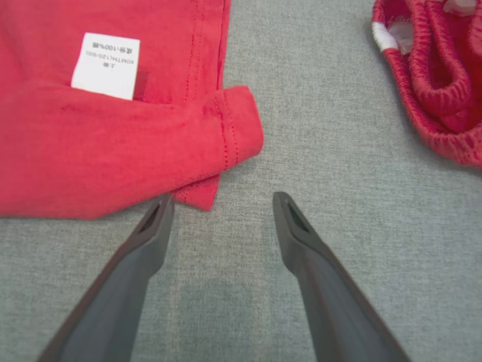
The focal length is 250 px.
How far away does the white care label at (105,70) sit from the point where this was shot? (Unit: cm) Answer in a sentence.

The white care label at (105,70) appears at a camera distance of 11.6 cm.

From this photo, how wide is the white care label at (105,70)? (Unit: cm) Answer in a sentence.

A grasp on the white care label at (105,70) requires a jaw opening of about 2.7 cm.

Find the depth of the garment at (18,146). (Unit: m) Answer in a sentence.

The distance from the camera to the garment at (18,146) is 0.108 m.

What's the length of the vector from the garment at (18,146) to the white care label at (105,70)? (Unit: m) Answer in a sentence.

From the garment at (18,146) to the white care label at (105,70) it is 0.052 m.

